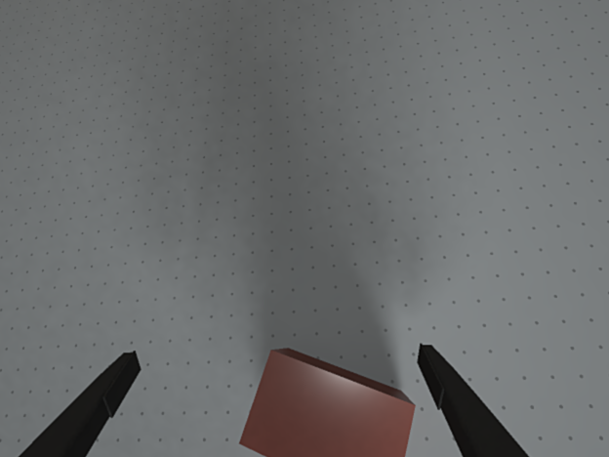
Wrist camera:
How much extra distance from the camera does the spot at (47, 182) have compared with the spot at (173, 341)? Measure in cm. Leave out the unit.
4.1
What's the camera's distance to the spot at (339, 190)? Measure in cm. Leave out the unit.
14.5
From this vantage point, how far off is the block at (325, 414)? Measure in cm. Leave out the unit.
9.0
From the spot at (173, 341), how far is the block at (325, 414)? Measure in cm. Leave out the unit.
7.6
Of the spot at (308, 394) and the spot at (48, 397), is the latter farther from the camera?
yes
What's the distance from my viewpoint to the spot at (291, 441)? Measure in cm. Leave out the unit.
8.9
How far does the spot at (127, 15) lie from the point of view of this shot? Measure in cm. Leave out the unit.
21.5
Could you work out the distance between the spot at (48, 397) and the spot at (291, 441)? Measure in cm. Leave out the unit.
11.6
